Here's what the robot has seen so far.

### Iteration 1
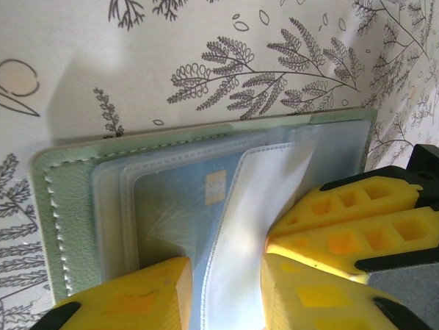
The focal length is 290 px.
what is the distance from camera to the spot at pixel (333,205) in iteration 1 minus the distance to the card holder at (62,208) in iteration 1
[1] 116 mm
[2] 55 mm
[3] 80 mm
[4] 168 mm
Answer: 2

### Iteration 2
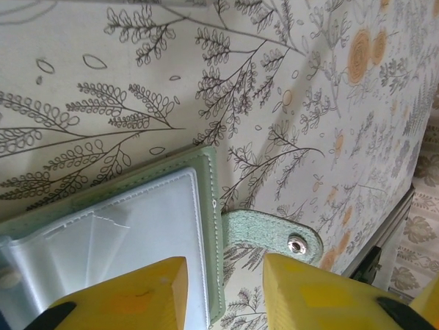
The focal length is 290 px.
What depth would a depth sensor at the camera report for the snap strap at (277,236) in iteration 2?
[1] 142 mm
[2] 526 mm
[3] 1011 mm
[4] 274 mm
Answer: 1

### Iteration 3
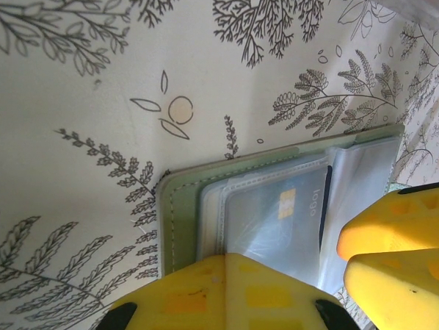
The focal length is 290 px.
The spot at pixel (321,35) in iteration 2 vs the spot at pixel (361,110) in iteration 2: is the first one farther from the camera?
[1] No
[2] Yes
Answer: 1

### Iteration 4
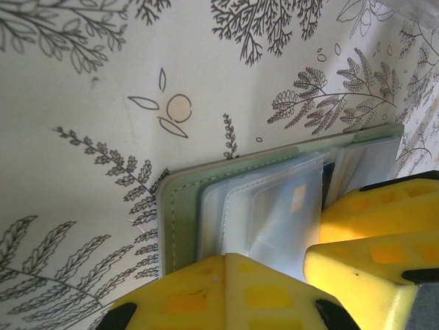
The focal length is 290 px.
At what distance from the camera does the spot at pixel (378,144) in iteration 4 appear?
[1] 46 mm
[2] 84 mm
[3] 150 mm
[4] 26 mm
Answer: 3
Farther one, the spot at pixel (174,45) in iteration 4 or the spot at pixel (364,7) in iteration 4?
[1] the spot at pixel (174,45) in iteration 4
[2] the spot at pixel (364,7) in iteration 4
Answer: 2
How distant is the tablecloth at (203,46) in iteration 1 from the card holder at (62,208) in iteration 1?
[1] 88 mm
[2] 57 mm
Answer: 2
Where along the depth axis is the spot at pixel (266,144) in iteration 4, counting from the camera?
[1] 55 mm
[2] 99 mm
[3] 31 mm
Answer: 2
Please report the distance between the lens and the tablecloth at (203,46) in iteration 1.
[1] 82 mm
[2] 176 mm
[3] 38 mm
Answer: 1
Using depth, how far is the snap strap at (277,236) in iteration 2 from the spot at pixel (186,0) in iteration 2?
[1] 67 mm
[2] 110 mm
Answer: 2
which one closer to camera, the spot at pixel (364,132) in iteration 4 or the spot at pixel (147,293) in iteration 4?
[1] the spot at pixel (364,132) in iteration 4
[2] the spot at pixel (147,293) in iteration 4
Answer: 2
